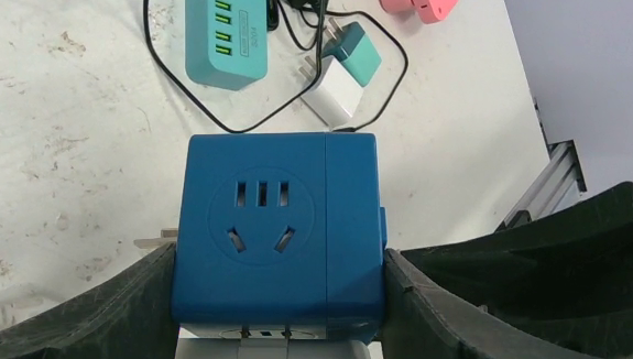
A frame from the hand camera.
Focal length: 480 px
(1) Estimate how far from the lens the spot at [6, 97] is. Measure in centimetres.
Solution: Its depth is about 25.6 cm.
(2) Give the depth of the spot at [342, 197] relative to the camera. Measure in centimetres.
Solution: Close to 13.8 cm.
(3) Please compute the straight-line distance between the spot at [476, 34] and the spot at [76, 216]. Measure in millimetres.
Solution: Estimated: 532 mm.
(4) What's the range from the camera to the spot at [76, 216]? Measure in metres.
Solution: 0.275 m or so.
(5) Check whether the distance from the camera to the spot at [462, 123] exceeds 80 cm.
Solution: No.
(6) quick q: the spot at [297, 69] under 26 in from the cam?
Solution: Yes.
